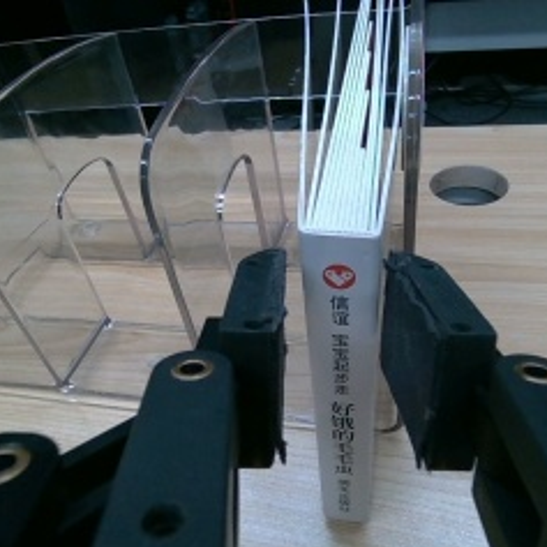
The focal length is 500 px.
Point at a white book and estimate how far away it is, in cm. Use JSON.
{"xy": [345, 192], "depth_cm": 9.7}
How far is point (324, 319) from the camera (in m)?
0.10
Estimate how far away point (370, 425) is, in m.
0.13
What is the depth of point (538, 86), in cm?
184.4
